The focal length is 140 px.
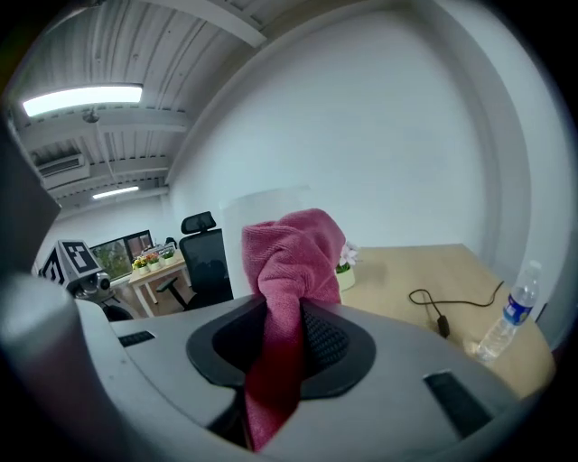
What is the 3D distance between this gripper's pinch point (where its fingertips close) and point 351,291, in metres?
0.477

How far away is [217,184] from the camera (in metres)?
1.681

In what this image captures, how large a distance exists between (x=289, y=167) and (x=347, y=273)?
34.04 inches

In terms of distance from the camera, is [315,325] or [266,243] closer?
[315,325]

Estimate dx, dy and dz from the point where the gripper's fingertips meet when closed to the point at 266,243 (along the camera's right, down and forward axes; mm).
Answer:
(-8, -41, 6)

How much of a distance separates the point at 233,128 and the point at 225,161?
407 mm

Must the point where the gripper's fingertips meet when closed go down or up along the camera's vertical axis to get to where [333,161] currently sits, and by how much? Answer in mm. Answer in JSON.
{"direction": "up", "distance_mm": 499}

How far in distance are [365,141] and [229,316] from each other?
97.4 centimetres

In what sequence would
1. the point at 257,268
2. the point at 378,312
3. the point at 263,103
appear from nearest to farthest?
the point at 257,268, the point at 378,312, the point at 263,103

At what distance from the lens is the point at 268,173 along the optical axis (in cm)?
114.1

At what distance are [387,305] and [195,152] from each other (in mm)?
2917

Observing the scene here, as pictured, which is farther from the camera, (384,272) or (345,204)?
(345,204)

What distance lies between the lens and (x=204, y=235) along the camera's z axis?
1221mm

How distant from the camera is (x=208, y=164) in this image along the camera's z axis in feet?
5.675

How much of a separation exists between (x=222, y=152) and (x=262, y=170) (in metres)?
0.778

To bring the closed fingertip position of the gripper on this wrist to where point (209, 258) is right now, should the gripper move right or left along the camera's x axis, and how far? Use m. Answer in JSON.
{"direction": "left", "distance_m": 0.721}

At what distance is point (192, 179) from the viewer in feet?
7.019

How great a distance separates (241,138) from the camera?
49.06 inches

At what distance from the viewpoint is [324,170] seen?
2.814ft

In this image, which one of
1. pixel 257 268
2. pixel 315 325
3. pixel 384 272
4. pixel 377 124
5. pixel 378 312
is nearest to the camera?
pixel 315 325

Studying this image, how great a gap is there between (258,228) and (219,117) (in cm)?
212.5

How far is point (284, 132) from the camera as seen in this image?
95.4cm

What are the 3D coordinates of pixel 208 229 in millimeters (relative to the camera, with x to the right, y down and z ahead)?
(-779, 6, 1272)

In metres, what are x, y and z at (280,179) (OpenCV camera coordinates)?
(-0.038, -0.414, 1.084)

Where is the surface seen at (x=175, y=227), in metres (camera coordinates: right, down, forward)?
(-3.406, -0.039, 3.570)

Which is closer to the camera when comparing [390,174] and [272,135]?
[390,174]

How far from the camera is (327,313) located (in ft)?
0.247
